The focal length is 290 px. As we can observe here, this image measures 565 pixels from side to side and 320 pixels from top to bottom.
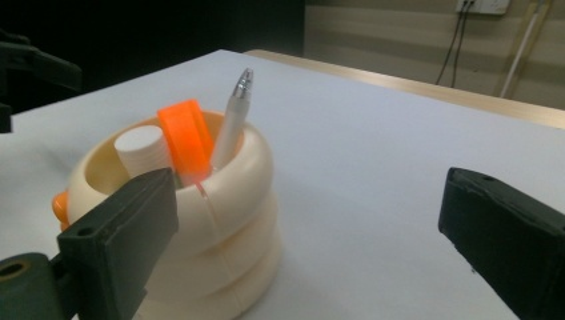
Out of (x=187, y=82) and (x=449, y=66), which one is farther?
(x=449, y=66)

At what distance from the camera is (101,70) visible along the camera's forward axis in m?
0.794

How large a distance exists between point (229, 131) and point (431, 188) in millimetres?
186

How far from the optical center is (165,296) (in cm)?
13.8

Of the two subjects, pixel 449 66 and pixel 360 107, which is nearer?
pixel 360 107

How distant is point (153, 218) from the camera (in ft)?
0.250

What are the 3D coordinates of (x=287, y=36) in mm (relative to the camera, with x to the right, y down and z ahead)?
(26, -595, 1398)

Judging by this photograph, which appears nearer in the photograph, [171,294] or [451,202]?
[451,202]

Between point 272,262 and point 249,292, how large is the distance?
0.074 feet

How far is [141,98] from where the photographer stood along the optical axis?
0.464 metres

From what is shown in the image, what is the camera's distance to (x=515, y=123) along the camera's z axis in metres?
0.321

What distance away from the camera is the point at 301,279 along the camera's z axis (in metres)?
0.190

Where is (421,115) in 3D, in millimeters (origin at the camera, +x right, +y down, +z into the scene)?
(169, -54, 349)

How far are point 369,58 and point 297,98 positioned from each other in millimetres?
1297

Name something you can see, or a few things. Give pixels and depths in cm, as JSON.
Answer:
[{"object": "silver-tipped pen", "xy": [233, 120], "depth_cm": 15.7}, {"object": "white cylinder", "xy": [143, 150], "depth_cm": 15.0}]

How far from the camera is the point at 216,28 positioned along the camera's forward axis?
1.052 meters

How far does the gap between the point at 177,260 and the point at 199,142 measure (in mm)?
66

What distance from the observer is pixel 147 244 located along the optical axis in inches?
2.84
